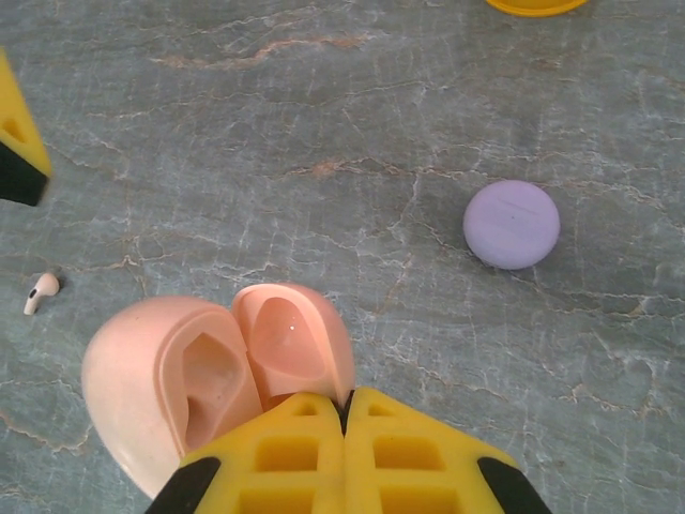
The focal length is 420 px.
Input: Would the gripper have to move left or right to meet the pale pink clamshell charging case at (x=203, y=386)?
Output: left
